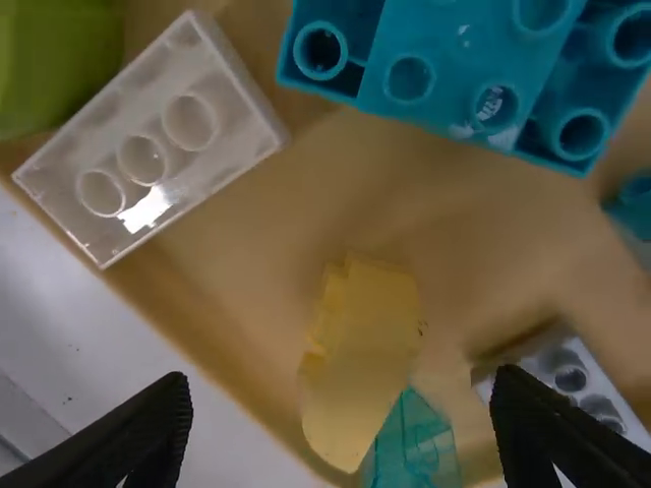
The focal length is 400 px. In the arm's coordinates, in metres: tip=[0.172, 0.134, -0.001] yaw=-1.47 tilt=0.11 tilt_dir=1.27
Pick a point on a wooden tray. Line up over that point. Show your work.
Wooden tray: at (235, 255)
Where the gripper would land: (338, 378)
Error right in the picture ≈ -0.034 m
Error up in the picture ≈ 0.019 m
Picture right, in the arm's axes = (cos(yaw), sin(yaw)) = (cos(-1.47), sin(-1.47)) = (0.101, -0.995)
Picture up, in the arm's axes = (-sin(yaw), cos(yaw)) = (0.995, 0.101)
Move = error right × picture right + error up × picture up = -0.034 × (0.101, -0.995) + 0.019 × (0.995, 0.101) = (0.015, 0.036) m
Target = tip + move = (0.172, 0.134) + (0.015, 0.036) = (0.187, 0.170) m
Length of the move = √(0.015² + 0.036²) = 0.039 m
Lined up before the move (within 0.02 m)? 0.039 ≥ 0.02, so no
